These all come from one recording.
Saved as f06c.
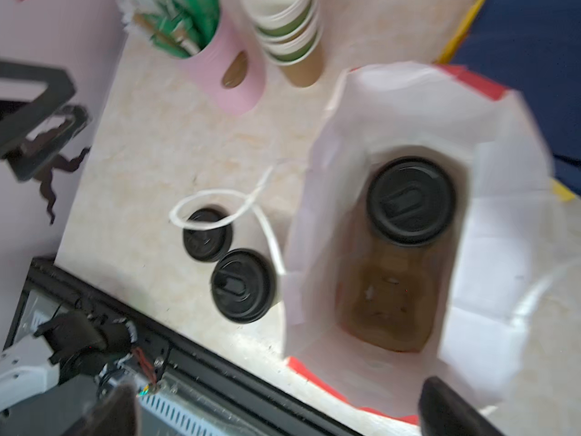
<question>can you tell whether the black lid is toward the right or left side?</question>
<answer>right</answer>
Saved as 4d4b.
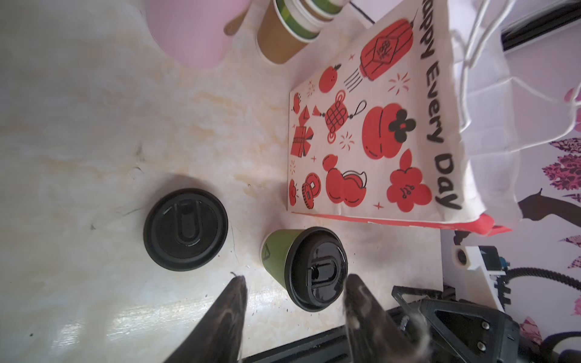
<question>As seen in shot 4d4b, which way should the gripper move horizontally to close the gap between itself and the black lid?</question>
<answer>left</answer>
